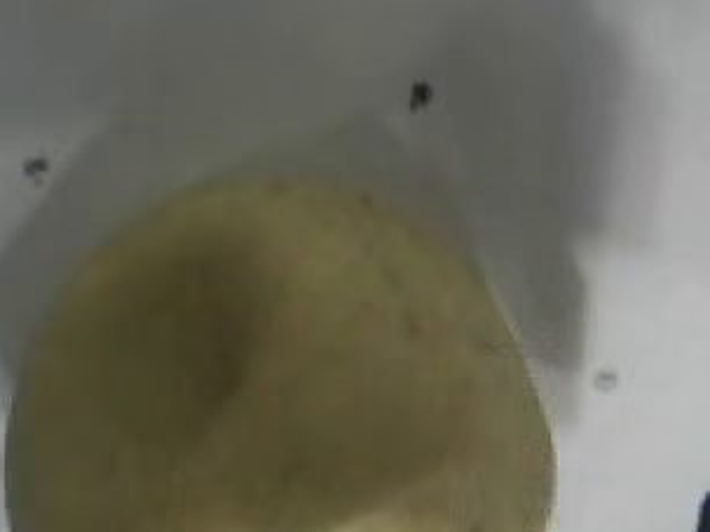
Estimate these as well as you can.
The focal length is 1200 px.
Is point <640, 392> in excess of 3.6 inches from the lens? Yes
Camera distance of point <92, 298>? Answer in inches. About 5.1 inches
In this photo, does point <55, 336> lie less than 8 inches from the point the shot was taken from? Yes
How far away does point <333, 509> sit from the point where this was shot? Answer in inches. About 4.5 inches
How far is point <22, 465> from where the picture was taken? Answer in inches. About 4.9 inches
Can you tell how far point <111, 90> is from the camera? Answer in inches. About 5.3 inches
